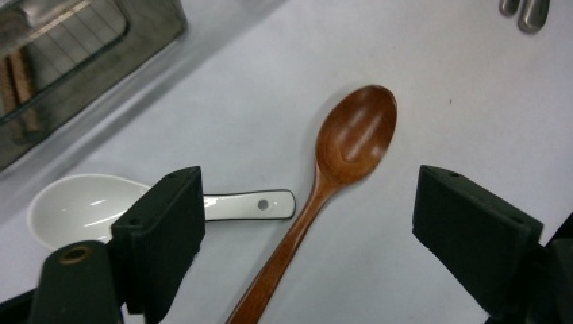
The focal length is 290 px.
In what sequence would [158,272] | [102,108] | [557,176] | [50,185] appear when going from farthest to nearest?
[557,176], [102,108], [50,185], [158,272]

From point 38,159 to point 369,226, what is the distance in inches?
7.76

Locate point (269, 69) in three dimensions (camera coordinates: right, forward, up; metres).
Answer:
(-0.011, 0.191, 0.060)

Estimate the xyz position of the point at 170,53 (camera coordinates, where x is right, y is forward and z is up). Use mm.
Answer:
(-73, 186, 69)

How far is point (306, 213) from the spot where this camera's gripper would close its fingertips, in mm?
59

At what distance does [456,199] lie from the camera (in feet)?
0.259

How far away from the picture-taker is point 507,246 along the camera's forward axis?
6.5cm

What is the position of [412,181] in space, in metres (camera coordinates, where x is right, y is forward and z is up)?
(0.081, 0.187, -0.012)

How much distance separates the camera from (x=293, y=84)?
0.625 ft

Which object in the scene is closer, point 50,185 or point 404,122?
point 50,185

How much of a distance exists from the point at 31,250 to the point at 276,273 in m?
0.133

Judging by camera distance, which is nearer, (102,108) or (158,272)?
(158,272)

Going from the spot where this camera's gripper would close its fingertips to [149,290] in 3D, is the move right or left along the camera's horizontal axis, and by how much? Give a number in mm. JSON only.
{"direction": "left", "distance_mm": 41}

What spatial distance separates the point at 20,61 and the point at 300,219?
185 mm

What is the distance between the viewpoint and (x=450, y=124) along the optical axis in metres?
0.196

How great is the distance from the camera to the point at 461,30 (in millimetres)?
210

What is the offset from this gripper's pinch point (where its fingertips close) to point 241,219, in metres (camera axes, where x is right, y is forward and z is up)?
(-0.035, 0.051, -0.025)

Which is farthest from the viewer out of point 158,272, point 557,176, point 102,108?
point 557,176

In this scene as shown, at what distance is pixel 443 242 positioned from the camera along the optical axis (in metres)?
0.085

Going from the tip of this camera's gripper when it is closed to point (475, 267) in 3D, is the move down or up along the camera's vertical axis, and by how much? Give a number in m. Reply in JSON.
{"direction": "down", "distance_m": 0.020}

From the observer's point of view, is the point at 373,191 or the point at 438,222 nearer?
the point at 438,222

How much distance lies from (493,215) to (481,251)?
1.1 cm

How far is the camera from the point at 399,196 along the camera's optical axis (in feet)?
0.605

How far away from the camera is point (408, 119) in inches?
7.64

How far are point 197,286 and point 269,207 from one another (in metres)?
0.059

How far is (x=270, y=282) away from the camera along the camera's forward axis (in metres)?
0.164

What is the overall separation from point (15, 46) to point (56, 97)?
1.48 inches
